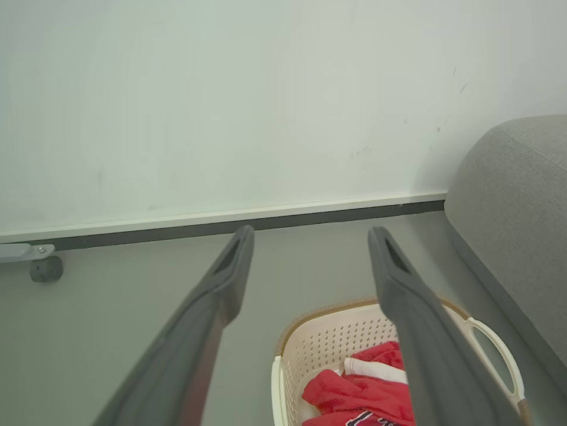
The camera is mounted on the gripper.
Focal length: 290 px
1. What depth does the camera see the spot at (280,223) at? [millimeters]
Maybe 752 mm.
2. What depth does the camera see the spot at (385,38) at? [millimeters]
Maybe 525 mm.
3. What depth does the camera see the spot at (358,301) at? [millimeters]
Maybe 420 mm.
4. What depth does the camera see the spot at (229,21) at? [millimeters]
Maybe 491 mm.
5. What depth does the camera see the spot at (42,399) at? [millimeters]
Maybe 460 mm.
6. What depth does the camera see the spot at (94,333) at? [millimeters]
Maybe 548 mm.
